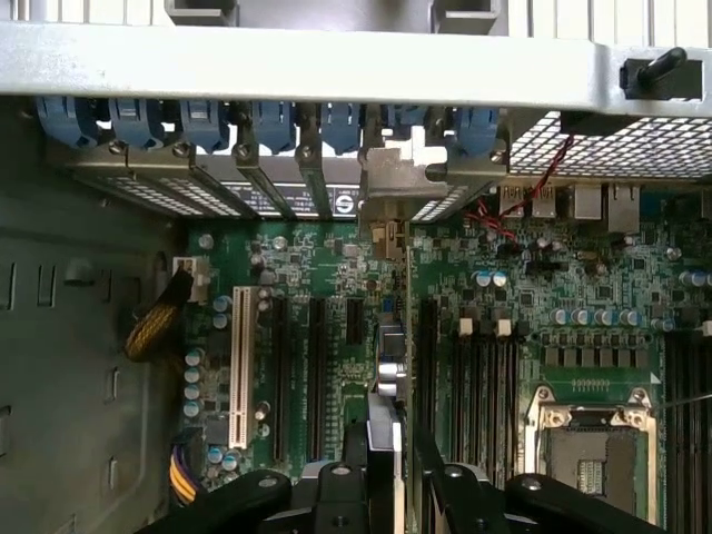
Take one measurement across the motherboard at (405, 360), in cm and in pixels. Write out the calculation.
Real span ≈ 27.1 cm
Opposite edges: (186, 360), (664, 360)
Span in pixels = 664 - 186 = 478 px
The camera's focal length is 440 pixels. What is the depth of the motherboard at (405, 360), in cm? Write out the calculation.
Depth = focal length · real span / span in pixels = 440 · 27.1 / 478 = 24.9 cm
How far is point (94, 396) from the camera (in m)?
0.172
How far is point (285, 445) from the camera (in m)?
0.243
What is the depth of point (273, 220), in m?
0.249
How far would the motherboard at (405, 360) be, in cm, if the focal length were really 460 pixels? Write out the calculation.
Depth = focal length · real span / span in pixels = 460 · 27.1 / 478 = 26.1 cm
